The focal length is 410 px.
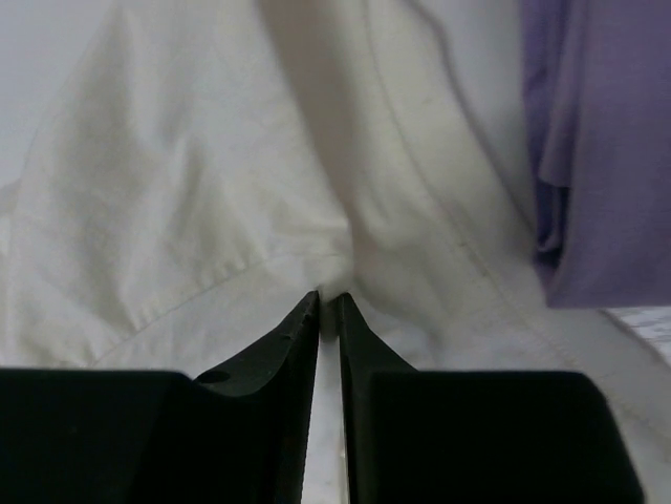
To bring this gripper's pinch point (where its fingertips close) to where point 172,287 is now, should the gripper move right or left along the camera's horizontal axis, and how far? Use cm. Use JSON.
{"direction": "left", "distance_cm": 6.2}

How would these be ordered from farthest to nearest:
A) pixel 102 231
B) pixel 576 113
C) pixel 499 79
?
pixel 102 231
pixel 499 79
pixel 576 113

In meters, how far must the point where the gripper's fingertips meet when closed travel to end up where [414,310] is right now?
0.03

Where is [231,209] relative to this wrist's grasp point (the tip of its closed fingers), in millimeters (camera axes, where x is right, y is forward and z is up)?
(-36, 2, 34)

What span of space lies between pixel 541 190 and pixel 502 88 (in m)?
0.03

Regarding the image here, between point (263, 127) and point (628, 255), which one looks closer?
point (628, 255)

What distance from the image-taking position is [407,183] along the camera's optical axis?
5.47 inches

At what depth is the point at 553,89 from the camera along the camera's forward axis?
10.3 centimetres

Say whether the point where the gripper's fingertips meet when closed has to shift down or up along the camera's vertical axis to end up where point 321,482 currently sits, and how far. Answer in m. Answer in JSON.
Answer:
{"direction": "down", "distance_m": 0.083}

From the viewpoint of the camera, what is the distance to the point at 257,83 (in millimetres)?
139

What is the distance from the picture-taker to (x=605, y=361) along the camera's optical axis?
0.14 metres

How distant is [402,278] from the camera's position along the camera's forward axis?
0.15 m

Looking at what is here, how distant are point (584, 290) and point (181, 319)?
141mm

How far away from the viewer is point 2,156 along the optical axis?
0.600 ft

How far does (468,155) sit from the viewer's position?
0.436 ft

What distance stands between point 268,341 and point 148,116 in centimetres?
10.1

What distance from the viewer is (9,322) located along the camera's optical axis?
0.18 meters

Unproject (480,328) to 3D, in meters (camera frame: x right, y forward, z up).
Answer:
(0.049, 0.147, -0.028)

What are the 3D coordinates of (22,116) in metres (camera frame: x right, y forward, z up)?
(-0.139, 0.175, 0.057)

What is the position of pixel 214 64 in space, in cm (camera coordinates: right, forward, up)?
(-4.5, 14.0, 6.3)

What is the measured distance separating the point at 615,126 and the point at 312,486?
0.578 ft

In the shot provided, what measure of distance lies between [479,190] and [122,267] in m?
0.14

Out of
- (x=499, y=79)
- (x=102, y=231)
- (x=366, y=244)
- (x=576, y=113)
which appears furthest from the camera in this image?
(x=102, y=231)

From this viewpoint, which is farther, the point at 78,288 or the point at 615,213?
the point at 78,288

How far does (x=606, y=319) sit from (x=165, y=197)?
0.16m

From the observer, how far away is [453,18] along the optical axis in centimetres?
12.4

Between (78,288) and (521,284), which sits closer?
(521,284)
